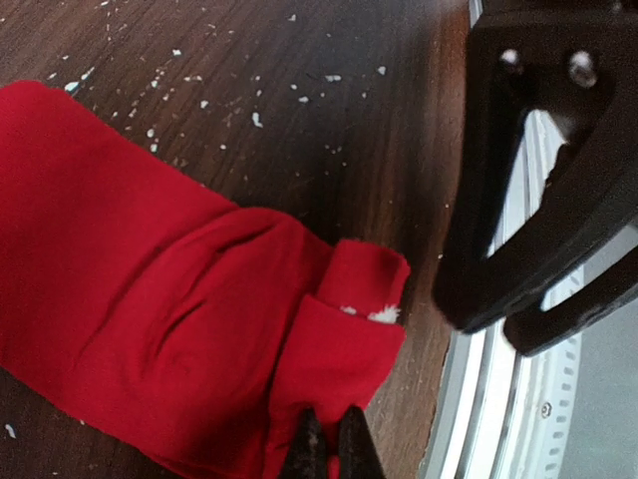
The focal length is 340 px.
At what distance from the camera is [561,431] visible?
0.166m

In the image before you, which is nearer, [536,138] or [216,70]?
[216,70]

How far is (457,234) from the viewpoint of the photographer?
0.249 feet

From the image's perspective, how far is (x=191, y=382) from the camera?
8.2 cm

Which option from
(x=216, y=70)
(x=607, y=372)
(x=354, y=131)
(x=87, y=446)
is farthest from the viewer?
(x=607, y=372)

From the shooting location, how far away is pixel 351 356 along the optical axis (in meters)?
0.084

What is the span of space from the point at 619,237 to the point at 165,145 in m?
0.413

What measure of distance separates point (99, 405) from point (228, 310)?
1.90 inches

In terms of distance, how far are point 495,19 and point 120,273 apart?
12.2 cm

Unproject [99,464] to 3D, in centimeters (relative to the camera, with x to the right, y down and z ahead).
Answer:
(-7.1, 6.7, 7.3)

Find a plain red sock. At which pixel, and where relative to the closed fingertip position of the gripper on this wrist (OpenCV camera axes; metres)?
[150,299], offset (-0.050, -0.038, -0.011)

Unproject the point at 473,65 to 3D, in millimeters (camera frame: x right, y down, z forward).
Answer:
(38, -48, 73)

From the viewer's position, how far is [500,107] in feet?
0.236

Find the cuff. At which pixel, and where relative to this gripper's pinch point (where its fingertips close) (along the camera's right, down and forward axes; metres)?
[364, 284], offset (0.009, -0.043, -0.005)

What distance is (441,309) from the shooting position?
75 millimetres

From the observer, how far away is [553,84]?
0.058 m

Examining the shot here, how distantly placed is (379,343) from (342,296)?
0.016 m

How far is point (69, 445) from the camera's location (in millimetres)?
70

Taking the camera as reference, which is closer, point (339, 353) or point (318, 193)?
point (339, 353)
